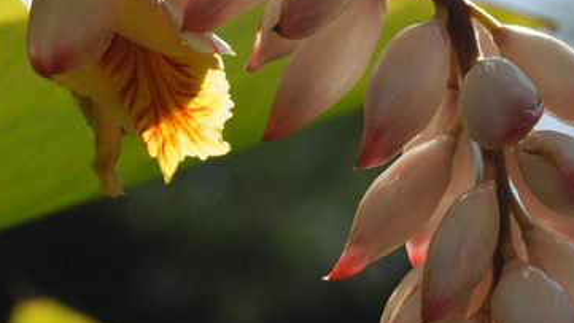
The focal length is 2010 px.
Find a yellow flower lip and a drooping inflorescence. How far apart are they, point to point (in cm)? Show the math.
Yellow flower lip: pixel (158, 83), depth ≈ 37.4 cm
Drooping inflorescence: pixel (325, 27), depth ≈ 34.9 cm
Offset in the image plane ≈ 3.1 cm
Depth offset = 37.4 - 34.9 = 2.5 cm
Distance = √(offset in the image plane² + depth offset²) = √(3.1² + 2.5²) = 4.0 cm
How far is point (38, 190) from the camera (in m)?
0.550
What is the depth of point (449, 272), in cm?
33.9
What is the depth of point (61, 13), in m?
0.333
